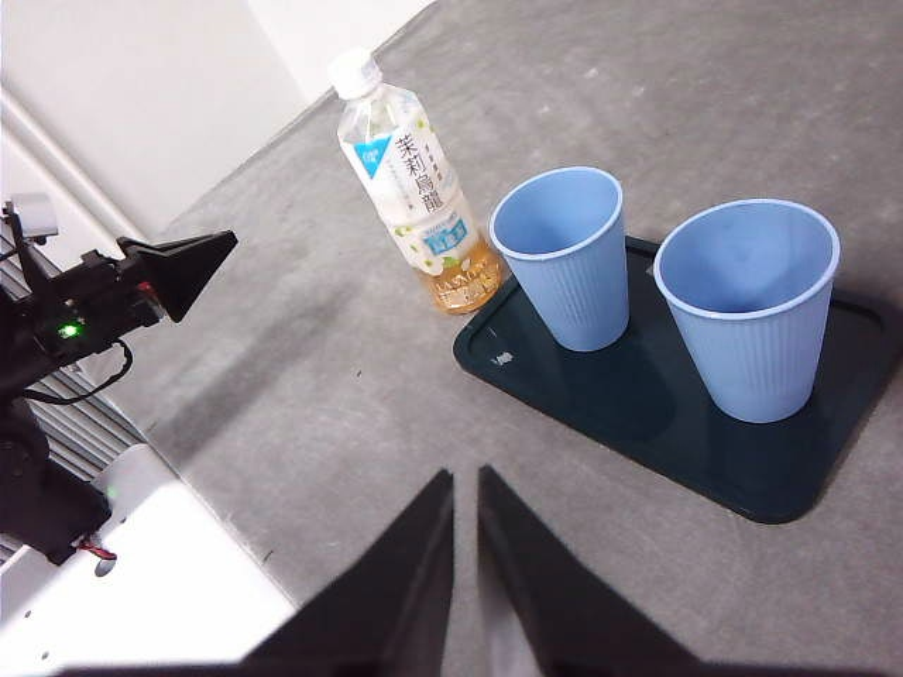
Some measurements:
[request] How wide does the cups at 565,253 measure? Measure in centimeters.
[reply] Approximately 7.4 cm
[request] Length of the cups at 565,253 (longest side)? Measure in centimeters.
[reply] Approximately 12.1 cm
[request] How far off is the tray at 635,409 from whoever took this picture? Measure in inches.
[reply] Approximately 15.7 in
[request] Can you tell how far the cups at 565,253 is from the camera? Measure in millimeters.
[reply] Approximately 360 mm
